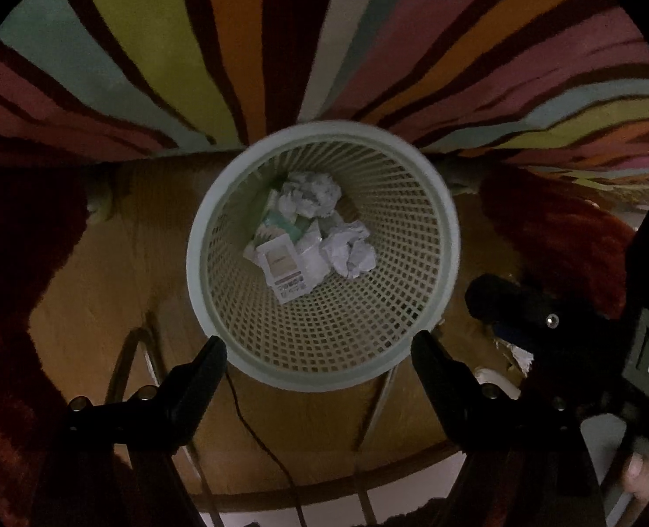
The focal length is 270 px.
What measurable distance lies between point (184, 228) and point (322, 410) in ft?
1.51

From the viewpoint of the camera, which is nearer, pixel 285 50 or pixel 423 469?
pixel 285 50

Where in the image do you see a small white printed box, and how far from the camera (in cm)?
[286,266], 30.2 cm

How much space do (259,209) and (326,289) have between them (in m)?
0.15

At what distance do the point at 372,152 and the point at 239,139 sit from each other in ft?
0.40

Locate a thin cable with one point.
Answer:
(266, 450)

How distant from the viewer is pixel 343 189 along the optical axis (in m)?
0.35

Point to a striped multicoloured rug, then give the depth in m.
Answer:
(231, 52), 0.081 m

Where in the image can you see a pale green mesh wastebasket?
[428,196]

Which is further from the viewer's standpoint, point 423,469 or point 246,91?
point 423,469

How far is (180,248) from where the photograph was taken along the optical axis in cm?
37.9

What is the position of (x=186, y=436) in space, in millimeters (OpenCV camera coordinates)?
(-43, 54, 63)

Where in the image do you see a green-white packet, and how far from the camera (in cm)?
(279, 225), 33.8 cm

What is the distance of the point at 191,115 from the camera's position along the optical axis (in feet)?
0.46

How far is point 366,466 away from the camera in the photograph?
2.093 feet

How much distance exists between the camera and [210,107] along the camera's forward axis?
136mm

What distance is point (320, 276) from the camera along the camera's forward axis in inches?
14.78

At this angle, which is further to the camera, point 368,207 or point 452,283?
point 368,207

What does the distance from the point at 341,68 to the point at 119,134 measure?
163 mm

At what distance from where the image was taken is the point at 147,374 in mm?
402

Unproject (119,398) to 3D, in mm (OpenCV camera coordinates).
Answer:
(-242, 158, 218)

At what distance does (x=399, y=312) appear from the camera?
29.4 centimetres
